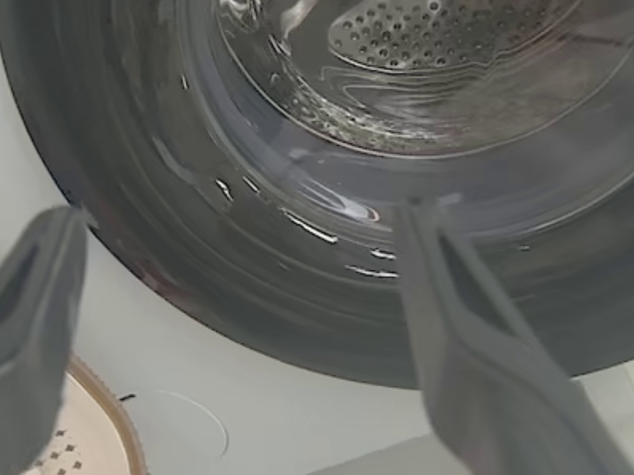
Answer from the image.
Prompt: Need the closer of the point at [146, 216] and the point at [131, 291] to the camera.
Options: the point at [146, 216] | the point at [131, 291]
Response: the point at [146, 216]

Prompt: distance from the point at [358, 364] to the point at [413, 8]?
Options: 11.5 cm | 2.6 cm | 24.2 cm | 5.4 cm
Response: 24.2 cm

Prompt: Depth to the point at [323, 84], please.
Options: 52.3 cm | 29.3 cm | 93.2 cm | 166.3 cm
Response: 52.3 cm

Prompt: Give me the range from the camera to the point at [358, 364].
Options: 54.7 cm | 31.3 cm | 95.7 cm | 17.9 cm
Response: 54.7 cm

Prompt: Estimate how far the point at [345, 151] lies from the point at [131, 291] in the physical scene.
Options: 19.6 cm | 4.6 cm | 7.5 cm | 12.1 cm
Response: 19.6 cm

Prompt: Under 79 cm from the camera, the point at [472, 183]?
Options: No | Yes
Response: Yes

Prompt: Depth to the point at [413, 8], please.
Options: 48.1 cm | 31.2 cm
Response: 48.1 cm

